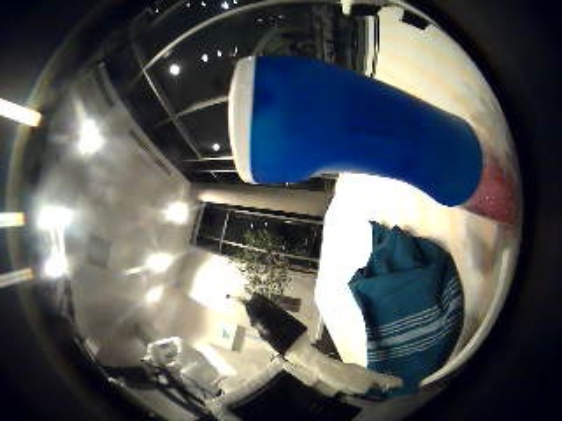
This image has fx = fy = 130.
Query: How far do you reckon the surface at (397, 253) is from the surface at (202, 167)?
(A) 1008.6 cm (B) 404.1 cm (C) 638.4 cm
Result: B
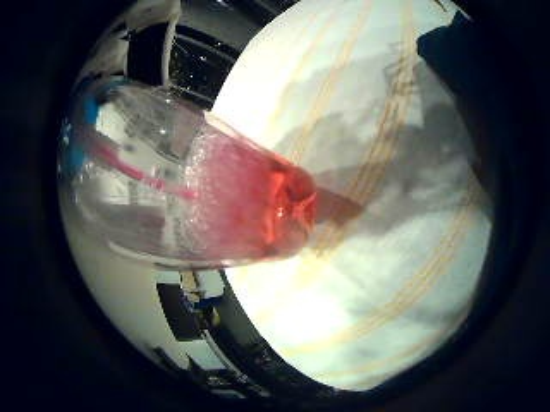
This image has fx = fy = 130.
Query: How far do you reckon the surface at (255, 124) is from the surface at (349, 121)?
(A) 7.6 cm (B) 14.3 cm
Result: B
